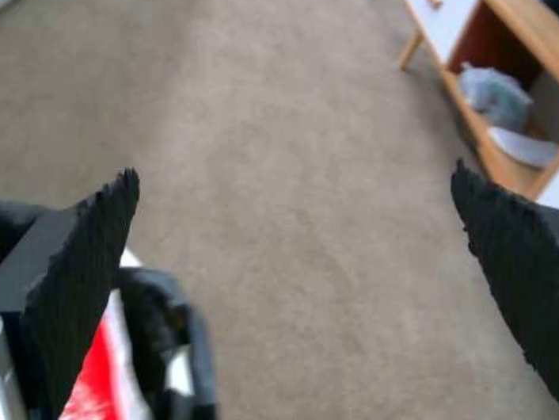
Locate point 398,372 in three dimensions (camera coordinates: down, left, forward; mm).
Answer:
(221, -217, 716)

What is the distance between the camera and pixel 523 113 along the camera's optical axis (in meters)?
1.062

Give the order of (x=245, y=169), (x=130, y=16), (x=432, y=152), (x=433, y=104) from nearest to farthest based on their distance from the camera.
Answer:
(x=245, y=169), (x=130, y=16), (x=432, y=152), (x=433, y=104)

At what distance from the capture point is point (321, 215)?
88.4 centimetres

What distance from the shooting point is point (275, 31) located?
1353 millimetres

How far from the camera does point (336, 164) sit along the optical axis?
101.7cm

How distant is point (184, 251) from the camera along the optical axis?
700 mm

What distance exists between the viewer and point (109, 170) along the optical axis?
2.435ft

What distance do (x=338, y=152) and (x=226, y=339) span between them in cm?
56.1

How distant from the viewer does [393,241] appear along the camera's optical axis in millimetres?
921

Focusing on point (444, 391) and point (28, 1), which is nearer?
point (444, 391)

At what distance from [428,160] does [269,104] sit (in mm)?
517

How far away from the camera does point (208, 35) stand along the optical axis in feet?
3.858

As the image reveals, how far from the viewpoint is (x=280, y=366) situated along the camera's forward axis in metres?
0.640

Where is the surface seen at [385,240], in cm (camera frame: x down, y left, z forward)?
(5.2, -24.9, 91.1)

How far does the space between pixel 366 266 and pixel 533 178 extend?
0.466 meters

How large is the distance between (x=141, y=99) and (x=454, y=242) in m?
0.823

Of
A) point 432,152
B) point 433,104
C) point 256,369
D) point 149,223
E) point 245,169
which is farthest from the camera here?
point 433,104

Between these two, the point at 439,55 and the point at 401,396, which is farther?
the point at 439,55

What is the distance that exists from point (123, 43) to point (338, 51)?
2.581 ft

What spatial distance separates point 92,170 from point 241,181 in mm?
306

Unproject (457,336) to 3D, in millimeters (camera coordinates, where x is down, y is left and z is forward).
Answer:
(196, -370, 819)

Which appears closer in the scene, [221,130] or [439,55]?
[221,130]
